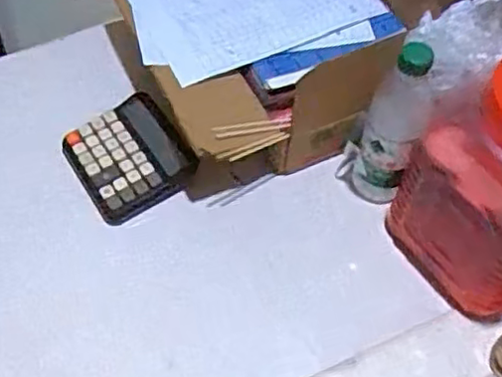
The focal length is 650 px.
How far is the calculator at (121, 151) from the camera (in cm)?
80.4
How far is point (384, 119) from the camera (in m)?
0.673
